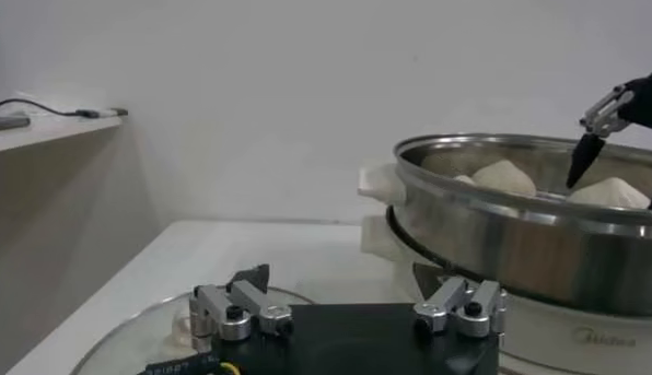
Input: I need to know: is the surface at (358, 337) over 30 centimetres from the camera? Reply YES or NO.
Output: NO
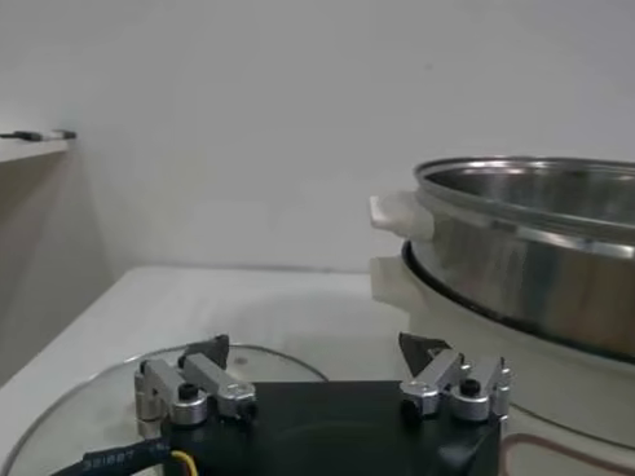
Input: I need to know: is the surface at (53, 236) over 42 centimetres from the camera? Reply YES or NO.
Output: YES
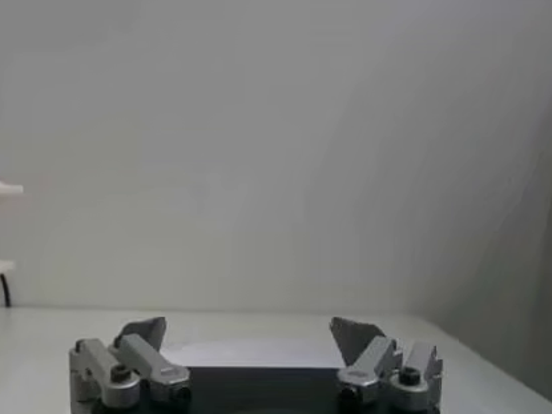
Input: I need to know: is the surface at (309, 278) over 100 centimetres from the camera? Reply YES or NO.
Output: NO
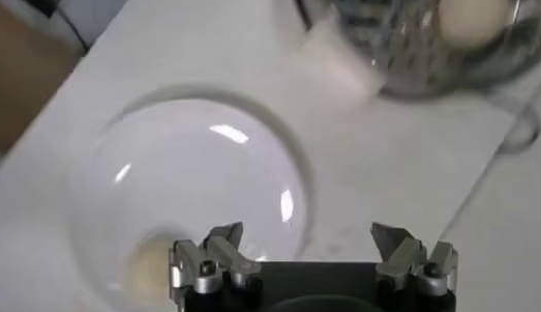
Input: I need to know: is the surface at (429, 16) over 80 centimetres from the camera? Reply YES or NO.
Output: NO
